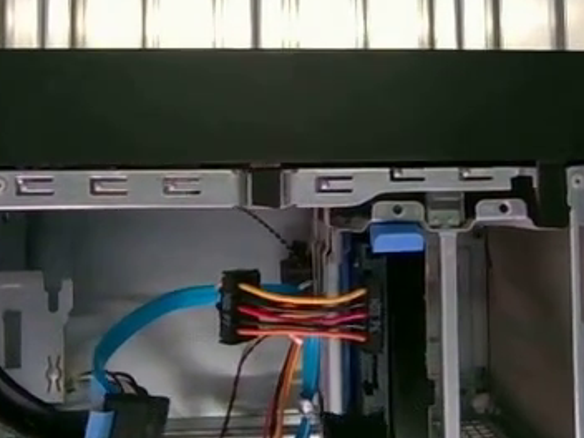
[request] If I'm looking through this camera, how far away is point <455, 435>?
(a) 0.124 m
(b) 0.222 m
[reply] b
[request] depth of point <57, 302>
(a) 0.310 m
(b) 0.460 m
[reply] a
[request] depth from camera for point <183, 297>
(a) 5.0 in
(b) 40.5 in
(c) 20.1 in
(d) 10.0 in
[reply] d
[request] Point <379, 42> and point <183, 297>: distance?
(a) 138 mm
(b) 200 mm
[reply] b
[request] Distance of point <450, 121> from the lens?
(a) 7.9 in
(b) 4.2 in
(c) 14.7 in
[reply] a
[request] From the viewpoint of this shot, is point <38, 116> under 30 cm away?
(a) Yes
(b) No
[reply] a
